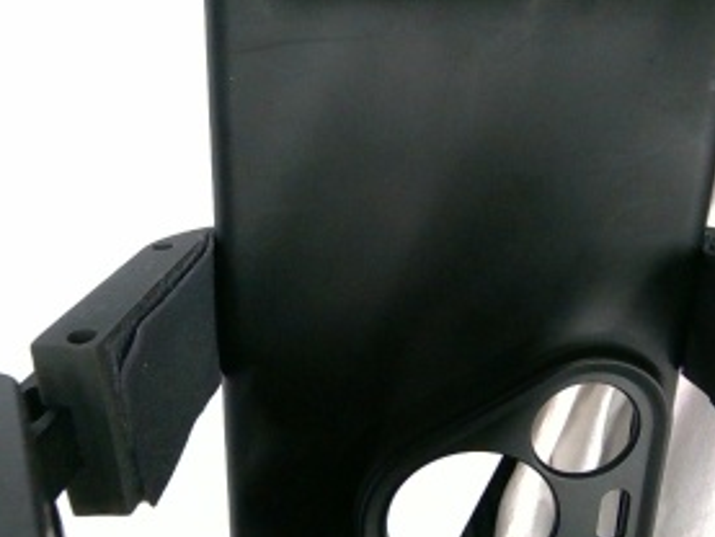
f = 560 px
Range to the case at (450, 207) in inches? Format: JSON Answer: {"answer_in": 3.1}
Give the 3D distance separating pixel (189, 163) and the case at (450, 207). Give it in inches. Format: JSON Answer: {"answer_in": 4.1}
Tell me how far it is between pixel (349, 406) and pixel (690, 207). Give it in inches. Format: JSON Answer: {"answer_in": 2.3}
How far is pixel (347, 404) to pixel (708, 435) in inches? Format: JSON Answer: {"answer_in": 8.3}
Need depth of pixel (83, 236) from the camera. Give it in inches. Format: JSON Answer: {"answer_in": 6.2}
